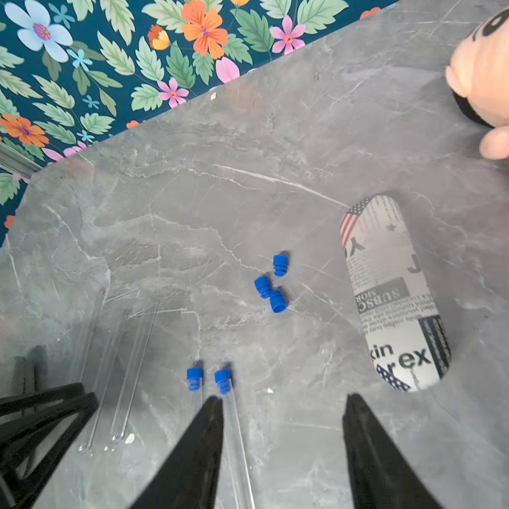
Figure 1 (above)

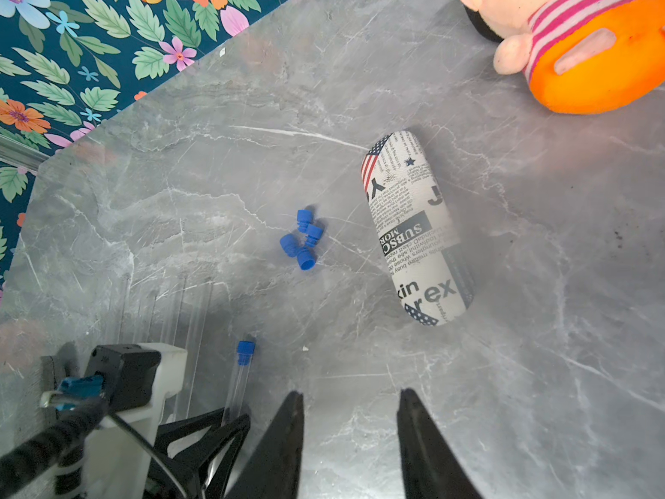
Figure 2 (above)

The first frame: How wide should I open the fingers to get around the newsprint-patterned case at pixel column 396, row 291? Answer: My estimate is 0.056 m.
